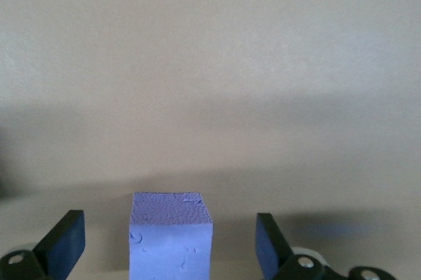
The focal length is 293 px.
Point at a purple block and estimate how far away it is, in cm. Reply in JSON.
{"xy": [170, 241], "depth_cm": 20.3}
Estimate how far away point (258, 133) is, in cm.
27.0
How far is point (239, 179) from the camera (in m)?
0.272
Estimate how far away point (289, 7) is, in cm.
26.1
